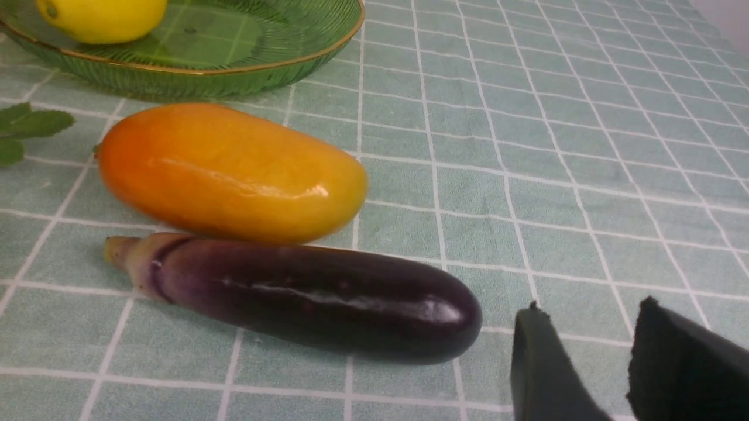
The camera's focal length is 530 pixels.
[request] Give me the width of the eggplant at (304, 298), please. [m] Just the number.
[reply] 0.039
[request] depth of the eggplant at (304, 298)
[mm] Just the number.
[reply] 198
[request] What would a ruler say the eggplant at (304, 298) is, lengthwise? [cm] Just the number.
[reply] 13.4
